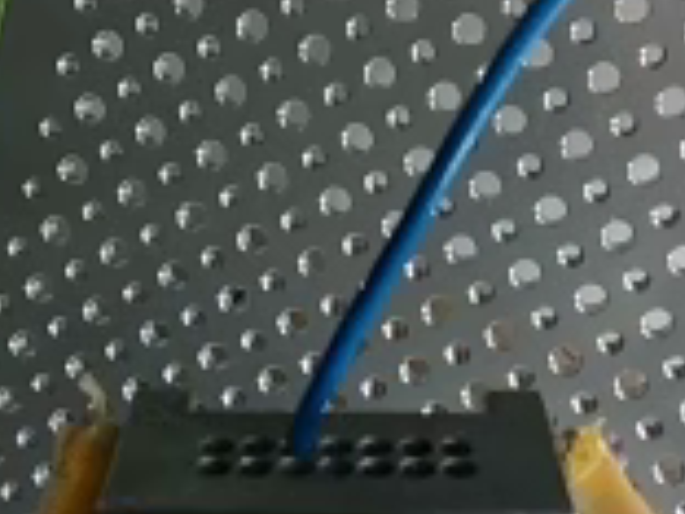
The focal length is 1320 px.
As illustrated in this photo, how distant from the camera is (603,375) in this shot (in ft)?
1.274

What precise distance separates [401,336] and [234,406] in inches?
2.28

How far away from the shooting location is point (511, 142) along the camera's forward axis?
1.243 feet

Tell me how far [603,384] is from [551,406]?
1.7 cm

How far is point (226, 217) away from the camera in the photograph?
0.399m

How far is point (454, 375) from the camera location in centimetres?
39.6

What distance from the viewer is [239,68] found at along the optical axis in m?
0.388

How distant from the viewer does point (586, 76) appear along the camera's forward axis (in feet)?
1.219

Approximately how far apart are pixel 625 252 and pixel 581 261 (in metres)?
0.013

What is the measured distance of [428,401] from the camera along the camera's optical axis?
0.401 meters

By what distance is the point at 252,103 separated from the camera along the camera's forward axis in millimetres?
390

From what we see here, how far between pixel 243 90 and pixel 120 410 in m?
0.110

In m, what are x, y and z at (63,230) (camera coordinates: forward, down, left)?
(0.410, -0.008, 0.087)

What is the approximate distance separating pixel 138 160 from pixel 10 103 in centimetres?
4.3

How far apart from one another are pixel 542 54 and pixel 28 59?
0.153 meters

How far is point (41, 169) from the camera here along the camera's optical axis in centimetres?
40.6

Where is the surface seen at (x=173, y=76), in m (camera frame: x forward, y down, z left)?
(0.395, -0.054, 0.051)

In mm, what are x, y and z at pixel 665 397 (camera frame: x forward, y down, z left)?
(387, 41, -94)
